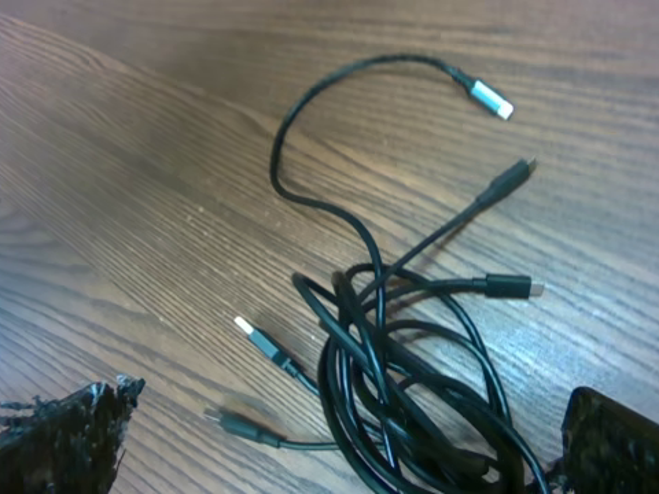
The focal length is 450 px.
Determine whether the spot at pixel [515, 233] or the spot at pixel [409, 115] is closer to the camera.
The spot at pixel [515, 233].
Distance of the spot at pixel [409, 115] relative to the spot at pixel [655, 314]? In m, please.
0.179m.
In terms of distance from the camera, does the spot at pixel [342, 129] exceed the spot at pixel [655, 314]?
Yep.
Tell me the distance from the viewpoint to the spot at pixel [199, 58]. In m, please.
0.377m.
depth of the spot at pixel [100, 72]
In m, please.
0.418m.
